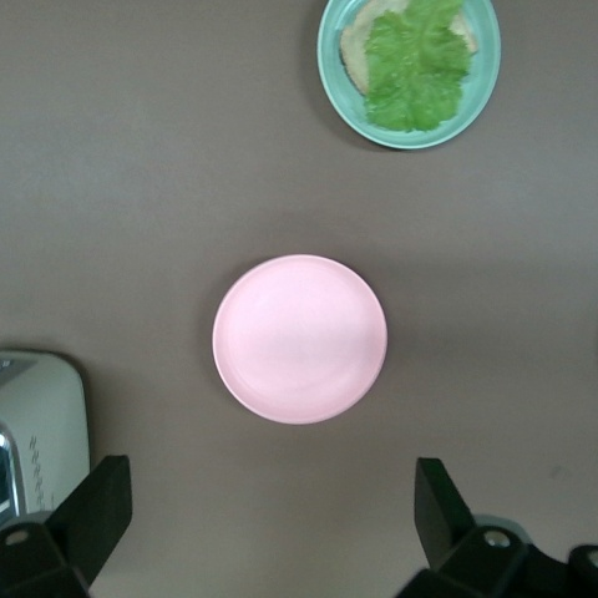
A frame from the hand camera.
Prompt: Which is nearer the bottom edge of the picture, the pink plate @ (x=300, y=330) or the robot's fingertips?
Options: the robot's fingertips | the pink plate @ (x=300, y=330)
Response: the robot's fingertips

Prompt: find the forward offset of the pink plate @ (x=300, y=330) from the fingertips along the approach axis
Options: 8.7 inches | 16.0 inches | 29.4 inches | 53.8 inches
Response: 16.0 inches

